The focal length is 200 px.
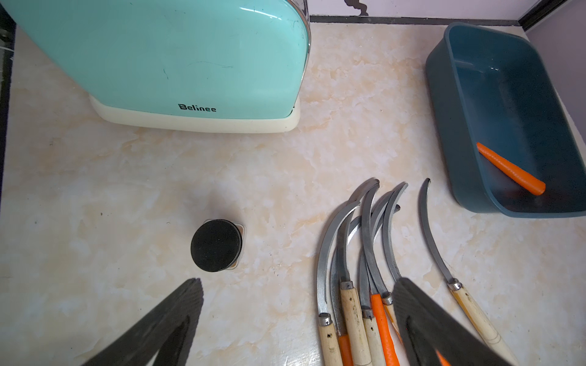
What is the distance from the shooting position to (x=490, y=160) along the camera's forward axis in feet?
1.351

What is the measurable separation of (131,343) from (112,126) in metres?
0.317

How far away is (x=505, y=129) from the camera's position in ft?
1.483

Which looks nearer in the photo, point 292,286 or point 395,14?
point 292,286

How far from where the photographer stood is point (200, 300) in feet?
0.323

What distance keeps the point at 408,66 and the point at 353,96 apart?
167mm

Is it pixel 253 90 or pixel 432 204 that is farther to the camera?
pixel 432 204

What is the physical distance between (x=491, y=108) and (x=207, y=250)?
62.4cm

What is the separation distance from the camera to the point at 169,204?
273mm

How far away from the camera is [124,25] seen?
0.507ft

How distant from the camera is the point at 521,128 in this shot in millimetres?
449

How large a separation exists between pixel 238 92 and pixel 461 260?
16.93 inches

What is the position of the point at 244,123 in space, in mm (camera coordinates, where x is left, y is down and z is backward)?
(73, -69, -291)

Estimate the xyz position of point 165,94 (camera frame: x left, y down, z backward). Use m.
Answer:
(0.144, -0.084, -0.228)

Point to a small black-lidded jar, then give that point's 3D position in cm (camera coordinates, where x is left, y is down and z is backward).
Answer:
(217, 245), at (6.9, 5.8, -17.9)

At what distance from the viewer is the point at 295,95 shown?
0.849 ft

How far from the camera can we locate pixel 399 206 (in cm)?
34.8

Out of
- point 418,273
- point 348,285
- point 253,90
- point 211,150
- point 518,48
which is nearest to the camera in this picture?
point 253,90
